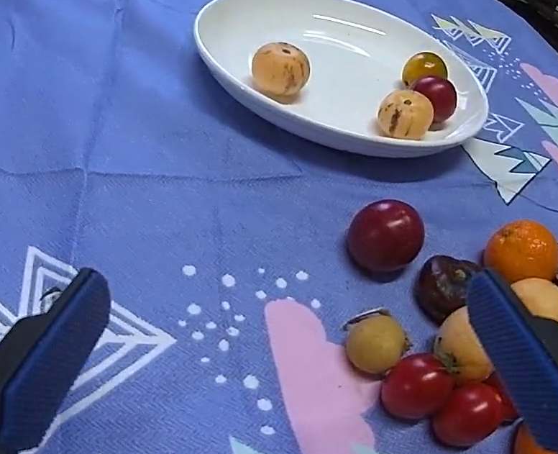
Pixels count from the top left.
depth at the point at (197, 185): 9.8 in
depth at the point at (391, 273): 9.6 in
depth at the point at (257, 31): 15.0 in
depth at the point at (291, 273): 9.1 in
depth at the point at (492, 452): 6.9 in
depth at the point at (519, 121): 15.7 in
